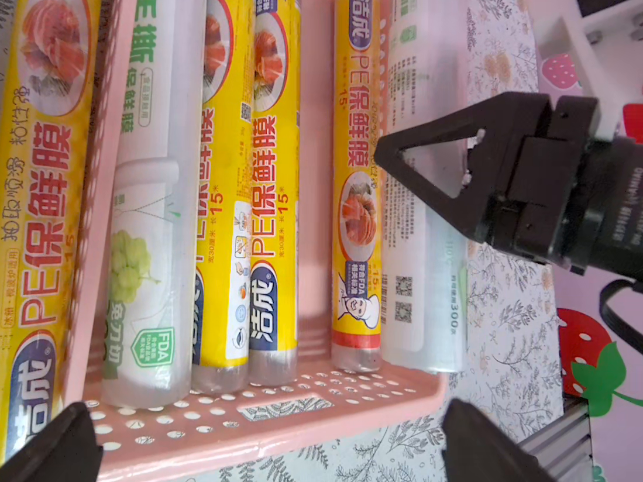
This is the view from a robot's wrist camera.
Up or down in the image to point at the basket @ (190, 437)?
Down.
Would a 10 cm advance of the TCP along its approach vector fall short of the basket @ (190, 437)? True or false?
False.
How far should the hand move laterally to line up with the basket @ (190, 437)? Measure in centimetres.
4.0 cm left.
